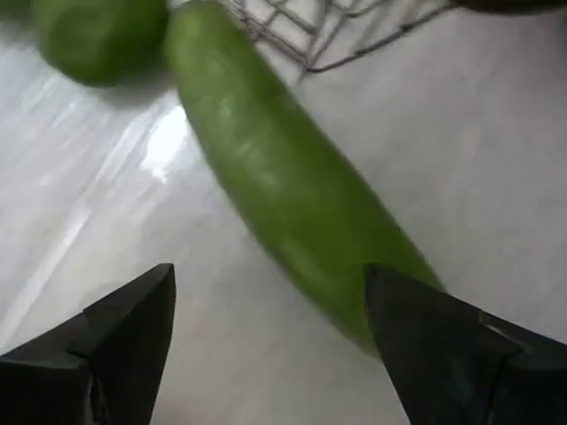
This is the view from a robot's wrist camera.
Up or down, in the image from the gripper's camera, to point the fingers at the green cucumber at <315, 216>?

Per the wrist feed, pointing the jaws at the green cucumber at <315, 216> needs a move up.

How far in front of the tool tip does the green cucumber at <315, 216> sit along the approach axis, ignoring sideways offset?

The axial distance from the jaws to the green cucumber at <315, 216> is 2.5 centimeters.

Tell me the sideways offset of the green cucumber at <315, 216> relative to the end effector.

The sideways correction needed to align the end effector with the green cucumber at <315, 216> is 1.7 centimeters right.

